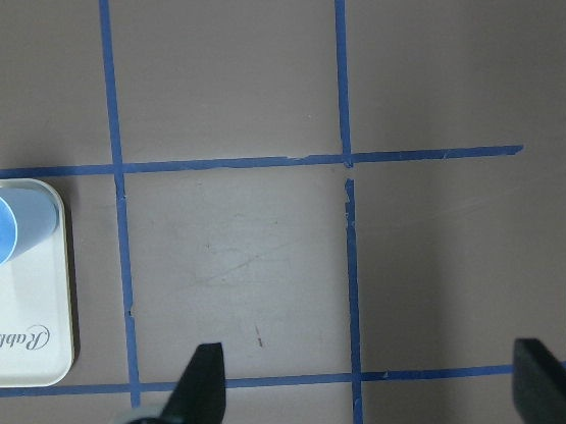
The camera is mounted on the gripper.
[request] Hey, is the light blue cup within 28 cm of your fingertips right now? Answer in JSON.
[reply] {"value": false}
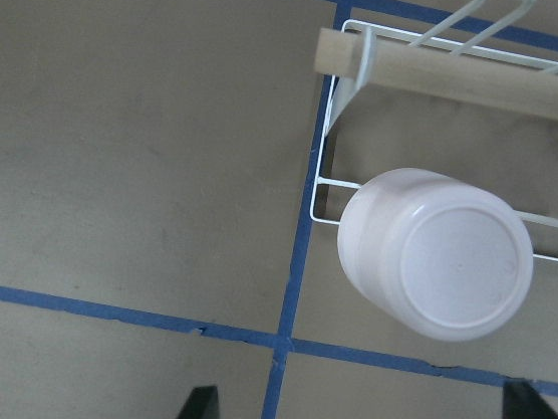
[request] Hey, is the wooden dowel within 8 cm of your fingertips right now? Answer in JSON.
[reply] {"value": false}
